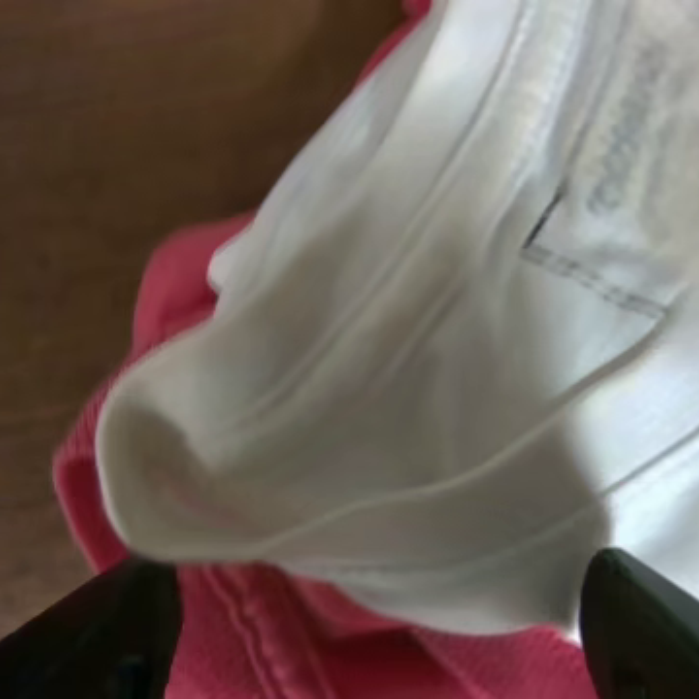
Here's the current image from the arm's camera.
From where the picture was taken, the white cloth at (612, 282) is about 93 millimetres away.
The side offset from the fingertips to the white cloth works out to 34 millimetres to the right.
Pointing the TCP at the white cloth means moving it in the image up.
